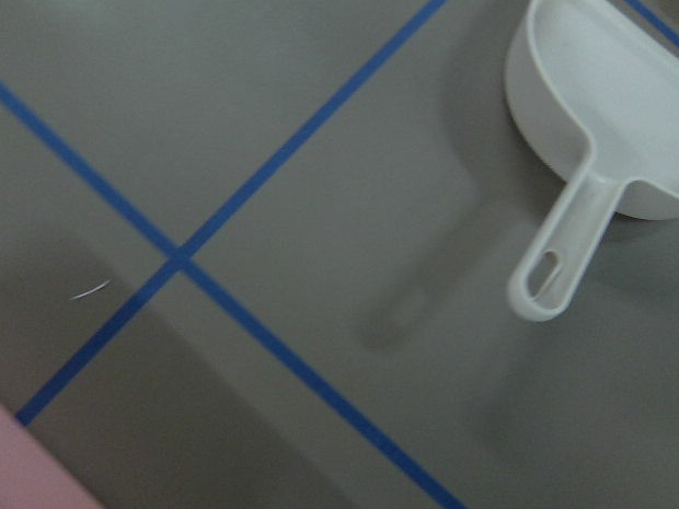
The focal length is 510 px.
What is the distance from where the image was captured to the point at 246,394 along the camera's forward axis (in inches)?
12.92

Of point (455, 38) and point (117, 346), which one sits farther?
point (455, 38)

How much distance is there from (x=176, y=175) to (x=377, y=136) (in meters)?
0.145

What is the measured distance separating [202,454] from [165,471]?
2.3cm

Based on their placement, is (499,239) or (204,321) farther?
(499,239)

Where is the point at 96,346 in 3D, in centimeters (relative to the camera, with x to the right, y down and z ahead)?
(-15.4, 5.8, 32.3)

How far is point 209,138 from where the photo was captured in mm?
359

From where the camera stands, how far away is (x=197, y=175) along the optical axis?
353 mm

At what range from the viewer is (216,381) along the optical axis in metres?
0.328

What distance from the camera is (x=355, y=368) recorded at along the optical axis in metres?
0.340

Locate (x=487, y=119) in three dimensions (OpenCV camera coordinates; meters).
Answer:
(0.113, -0.102, 0.388)

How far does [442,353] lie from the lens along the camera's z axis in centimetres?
34.9

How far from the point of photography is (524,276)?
28.7 cm

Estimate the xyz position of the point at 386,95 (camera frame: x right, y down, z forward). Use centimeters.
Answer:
(3.5, -11.9, 38.2)

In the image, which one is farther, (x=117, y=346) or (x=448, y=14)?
(x=448, y=14)

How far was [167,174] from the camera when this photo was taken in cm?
35.1

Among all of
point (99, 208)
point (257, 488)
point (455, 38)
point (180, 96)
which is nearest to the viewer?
point (257, 488)

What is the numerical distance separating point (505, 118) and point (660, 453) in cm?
26.6

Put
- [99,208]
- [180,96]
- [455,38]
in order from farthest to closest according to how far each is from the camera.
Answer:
[455,38], [180,96], [99,208]

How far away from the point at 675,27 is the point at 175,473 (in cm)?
51.8

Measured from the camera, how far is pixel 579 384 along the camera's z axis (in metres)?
0.356

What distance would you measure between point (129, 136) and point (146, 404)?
18.1cm

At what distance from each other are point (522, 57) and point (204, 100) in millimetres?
225
